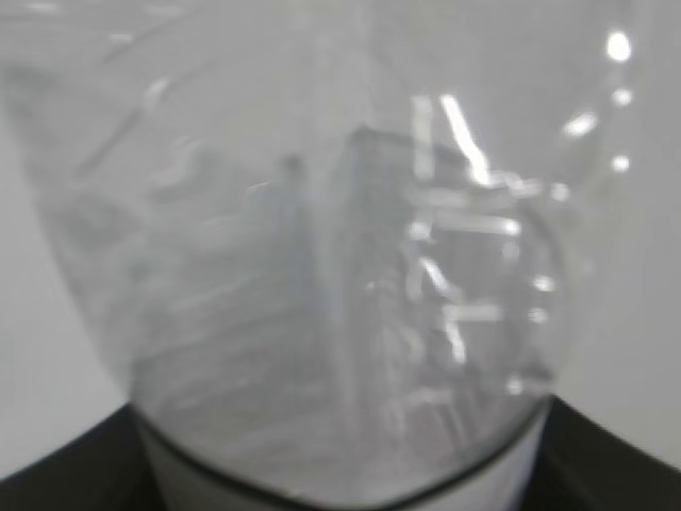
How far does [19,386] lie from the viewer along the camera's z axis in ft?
1.090

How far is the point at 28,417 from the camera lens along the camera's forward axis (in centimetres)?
33.7

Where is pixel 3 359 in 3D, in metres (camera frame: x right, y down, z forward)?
(-0.207, 0.075, 0.322)

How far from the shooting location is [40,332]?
1.157 feet

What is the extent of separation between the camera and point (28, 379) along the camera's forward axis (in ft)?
1.113

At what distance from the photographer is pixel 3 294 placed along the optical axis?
32.5 centimetres

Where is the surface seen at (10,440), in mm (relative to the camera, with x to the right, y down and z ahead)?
(-203, 125, 321)

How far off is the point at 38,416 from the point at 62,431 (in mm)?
21

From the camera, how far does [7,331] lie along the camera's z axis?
32.6 centimetres

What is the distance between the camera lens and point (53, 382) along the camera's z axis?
35.9 centimetres

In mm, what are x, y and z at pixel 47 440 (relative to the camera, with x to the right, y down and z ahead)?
(-198, 137, 352)

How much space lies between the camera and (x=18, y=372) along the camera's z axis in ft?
1.090

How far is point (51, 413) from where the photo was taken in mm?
354
